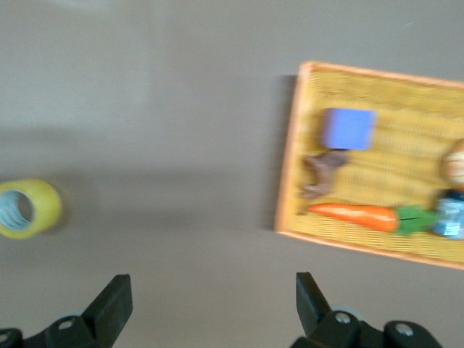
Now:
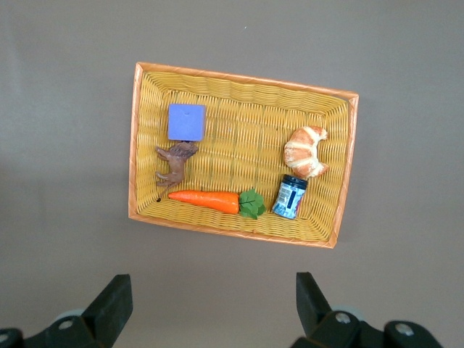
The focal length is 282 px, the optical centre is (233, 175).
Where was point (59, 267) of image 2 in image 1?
[179, 279]
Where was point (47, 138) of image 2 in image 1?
[178, 141]
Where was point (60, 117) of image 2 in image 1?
[194, 119]
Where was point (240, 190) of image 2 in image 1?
[390, 205]
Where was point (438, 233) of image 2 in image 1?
out of view
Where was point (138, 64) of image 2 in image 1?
[304, 63]
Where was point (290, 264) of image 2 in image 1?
[438, 289]
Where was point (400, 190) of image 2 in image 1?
out of view
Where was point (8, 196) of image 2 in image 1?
[131, 202]
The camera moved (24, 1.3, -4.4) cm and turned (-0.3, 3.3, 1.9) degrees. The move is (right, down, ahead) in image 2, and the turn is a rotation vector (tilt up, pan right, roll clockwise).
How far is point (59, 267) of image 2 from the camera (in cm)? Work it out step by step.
Match in image 1: (179, 279)
Lens distortion: small
With the camera's turn undone = (179, 279) rotated by (0.3, -3.3, -1.9) degrees = (166, 281)
Parallax in x = 166 - 59 = 107 px
Pixels from centre = 166 - 233 = -67 px
Depth = (focal length * move right - pixels from centre * move ahead) / parallax = (282 * 24 - (-67) * (-4.4)) / 107 = (6768 - 294.8) / 107 = 6473.2 / 107 = 60.5 cm
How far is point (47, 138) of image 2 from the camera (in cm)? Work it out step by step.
Match in image 1: (178, 141)
Lens distortion: small
With the camera's turn undone = (178, 141) rotated by (0.3, -3.3, -1.9) degrees = (160, 141)
Parallax in x = 160 - 47 = 113 px
Pixels from centre = 160 - 233 = -73 px
Depth = (focal length * move right - pixels from centre * move ahead) / parallax = (282 * 24 - (-73) * (-4.4)) / 113 = (6768 - 321.2) / 113 = 6446.8 / 113 = 57.1 cm
